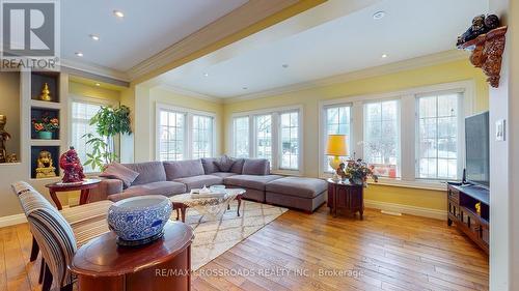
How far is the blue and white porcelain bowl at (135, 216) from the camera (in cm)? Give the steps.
Edges: (106, 216), (170, 216)
Real size ≈ 31.0 cm
Size in the image = 170 - 106 = 64 px
Focal length ≈ 210 px
Distance = focal length * real size / size in the image = 210 * 31.0 / 64 = 101.7 cm
